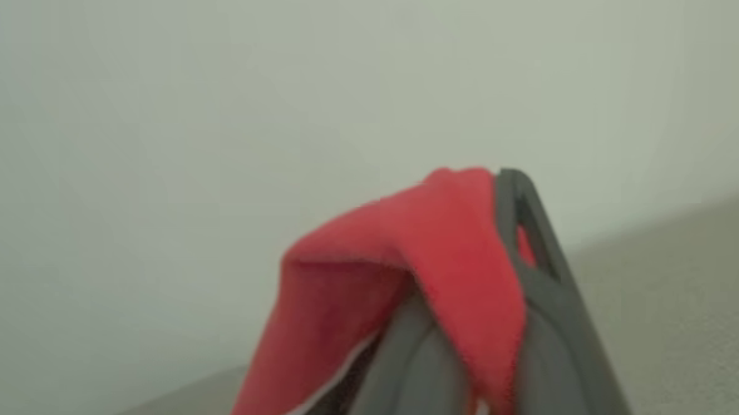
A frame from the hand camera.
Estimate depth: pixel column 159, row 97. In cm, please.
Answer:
43.2 cm
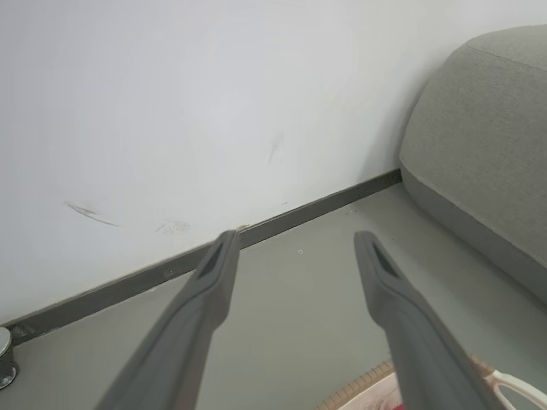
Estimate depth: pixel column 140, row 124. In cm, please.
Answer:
33.6 cm
